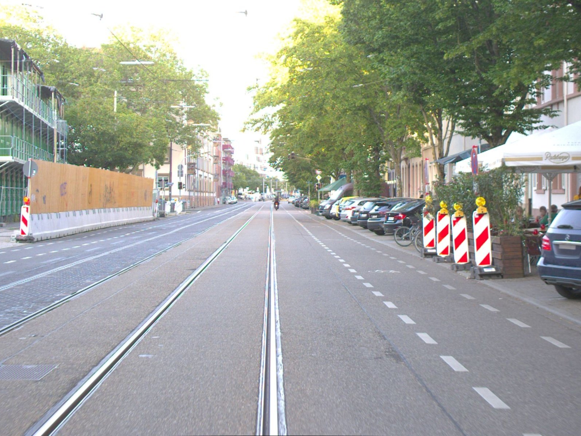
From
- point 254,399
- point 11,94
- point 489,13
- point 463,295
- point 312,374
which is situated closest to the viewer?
point 254,399

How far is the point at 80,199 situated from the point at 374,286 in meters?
33.8

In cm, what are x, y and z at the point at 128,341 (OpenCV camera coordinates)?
(-171, 129, 1307)

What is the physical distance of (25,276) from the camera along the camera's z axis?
23959 mm

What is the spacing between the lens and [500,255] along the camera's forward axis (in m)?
23.6

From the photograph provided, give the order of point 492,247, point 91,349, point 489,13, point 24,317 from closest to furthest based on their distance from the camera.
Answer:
1. point 91,349
2. point 24,317
3. point 492,247
4. point 489,13

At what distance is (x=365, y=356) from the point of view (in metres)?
11.9

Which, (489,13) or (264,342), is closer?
(264,342)

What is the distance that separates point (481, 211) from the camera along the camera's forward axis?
26144 mm

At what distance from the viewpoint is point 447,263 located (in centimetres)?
2854

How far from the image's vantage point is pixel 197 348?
12.4 m

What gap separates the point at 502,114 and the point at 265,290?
14.3 metres

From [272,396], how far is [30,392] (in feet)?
6.18

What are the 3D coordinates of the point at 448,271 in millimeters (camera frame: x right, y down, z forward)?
(3267, 1106, 25768)

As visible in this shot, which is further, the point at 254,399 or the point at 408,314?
the point at 408,314

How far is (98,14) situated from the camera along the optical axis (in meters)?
25.0

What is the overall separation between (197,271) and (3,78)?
3817 centimetres

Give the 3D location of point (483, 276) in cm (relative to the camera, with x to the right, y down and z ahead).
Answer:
(368, 110, 2378)

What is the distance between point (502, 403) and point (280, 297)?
9.96 m

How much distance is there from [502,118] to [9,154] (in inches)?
1244

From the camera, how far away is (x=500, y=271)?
2320 centimetres

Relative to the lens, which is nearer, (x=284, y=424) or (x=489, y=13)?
(x=284, y=424)

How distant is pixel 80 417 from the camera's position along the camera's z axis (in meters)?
8.77
